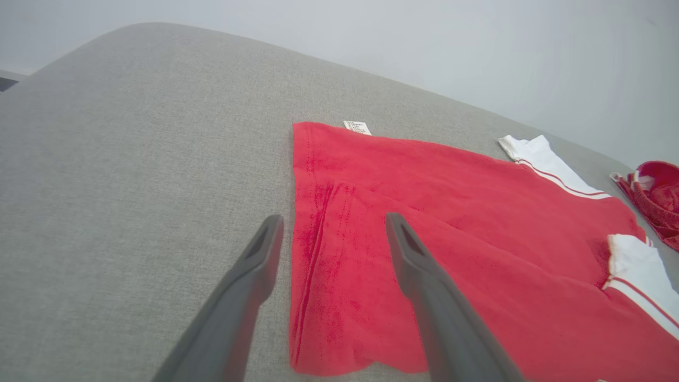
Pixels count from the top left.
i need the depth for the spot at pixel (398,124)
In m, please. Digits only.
0.309
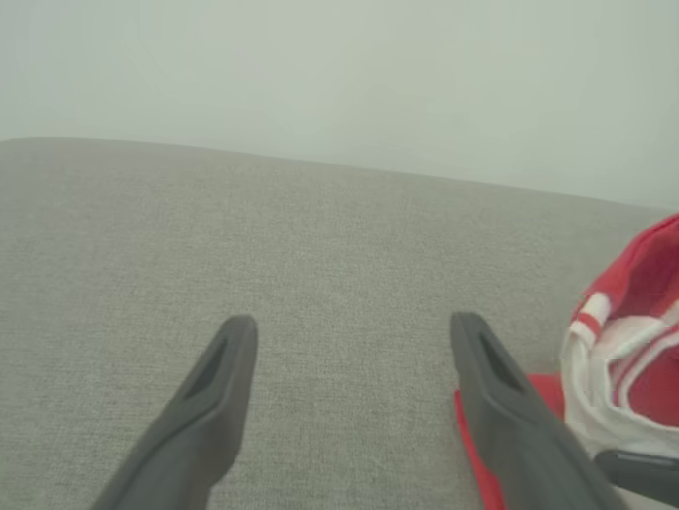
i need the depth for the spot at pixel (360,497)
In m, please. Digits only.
0.193
